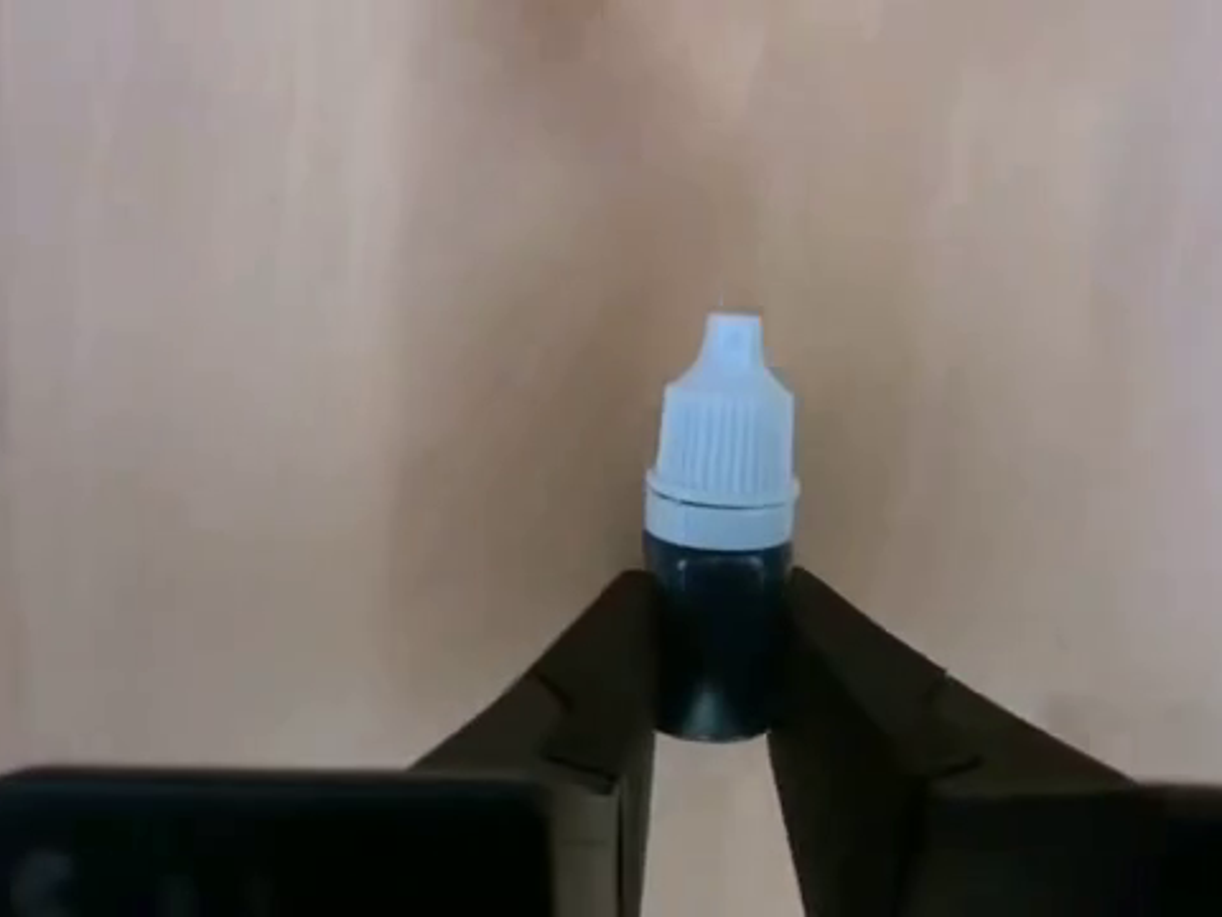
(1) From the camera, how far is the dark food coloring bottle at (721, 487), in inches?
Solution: Around 3.6in.
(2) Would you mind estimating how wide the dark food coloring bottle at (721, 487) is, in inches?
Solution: 0.7in wide.
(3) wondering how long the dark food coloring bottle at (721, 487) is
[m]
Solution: Approximately 0.049m.
